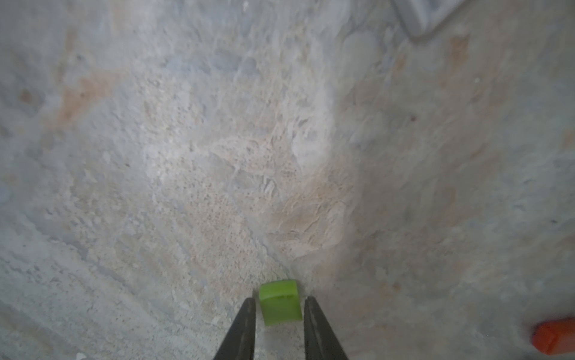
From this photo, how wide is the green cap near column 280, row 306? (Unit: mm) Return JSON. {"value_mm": 18}
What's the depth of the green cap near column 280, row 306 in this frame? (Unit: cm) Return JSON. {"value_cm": 9.2}
